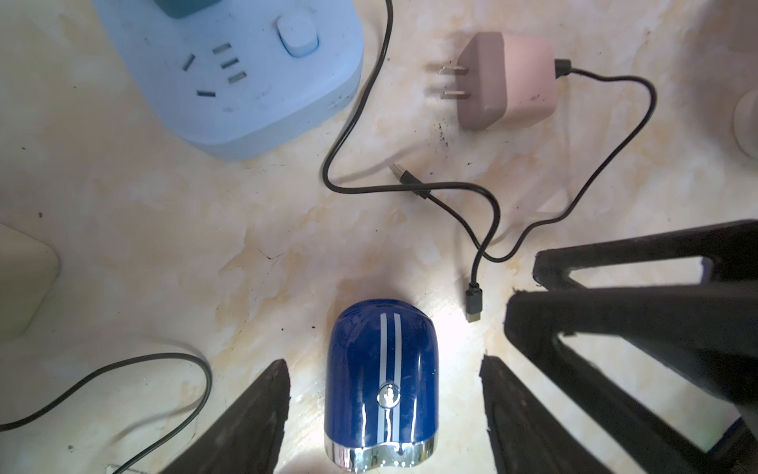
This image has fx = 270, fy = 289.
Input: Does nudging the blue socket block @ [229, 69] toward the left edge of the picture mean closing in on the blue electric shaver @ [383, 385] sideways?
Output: no
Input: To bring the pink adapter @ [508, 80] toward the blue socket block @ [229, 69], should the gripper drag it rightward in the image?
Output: no
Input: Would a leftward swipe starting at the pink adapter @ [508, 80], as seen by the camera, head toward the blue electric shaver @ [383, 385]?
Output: yes
